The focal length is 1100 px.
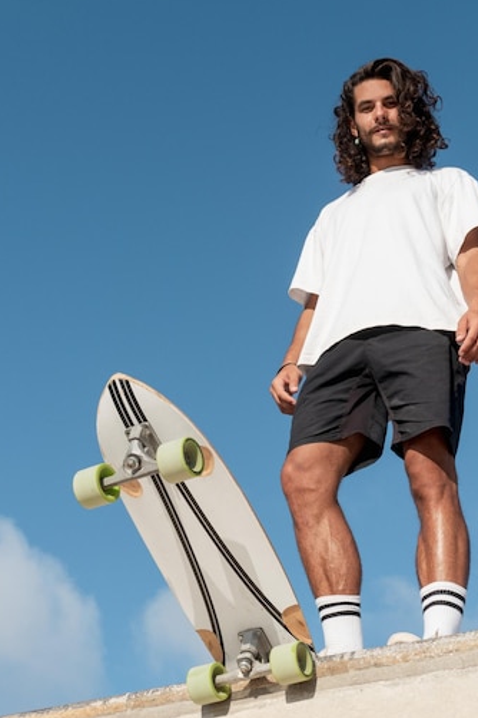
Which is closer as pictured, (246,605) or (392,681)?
(392,681)

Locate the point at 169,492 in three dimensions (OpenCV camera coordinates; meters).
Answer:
(-0.25, 0.48, 3.93)

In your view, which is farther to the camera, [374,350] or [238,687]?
[374,350]

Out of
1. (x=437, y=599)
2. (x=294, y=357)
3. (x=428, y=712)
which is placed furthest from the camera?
(x=294, y=357)

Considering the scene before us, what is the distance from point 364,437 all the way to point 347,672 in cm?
99

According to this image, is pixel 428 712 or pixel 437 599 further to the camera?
pixel 437 599

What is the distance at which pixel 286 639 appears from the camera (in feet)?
11.8

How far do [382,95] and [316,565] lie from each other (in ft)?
6.53

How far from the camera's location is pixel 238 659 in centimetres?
336

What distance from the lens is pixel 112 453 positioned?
3.86m

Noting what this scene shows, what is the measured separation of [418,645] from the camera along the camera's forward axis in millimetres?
3072

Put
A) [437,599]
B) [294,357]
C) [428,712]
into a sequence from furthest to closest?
[294,357]
[437,599]
[428,712]

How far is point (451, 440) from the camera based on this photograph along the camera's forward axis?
12.2ft

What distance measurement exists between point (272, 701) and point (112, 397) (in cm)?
124

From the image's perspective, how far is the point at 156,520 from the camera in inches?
156

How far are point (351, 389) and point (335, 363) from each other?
0.41 ft

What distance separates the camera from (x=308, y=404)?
12.9 feet

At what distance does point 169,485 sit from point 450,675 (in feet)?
4.41

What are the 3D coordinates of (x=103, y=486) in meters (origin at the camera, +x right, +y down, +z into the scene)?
(-0.43, 0.41, 3.49)

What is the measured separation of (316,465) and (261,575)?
42cm

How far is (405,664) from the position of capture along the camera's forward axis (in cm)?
304

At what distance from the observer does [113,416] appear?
151 inches

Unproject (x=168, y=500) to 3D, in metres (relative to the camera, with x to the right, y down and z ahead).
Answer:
(-0.25, 0.51, 3.92)
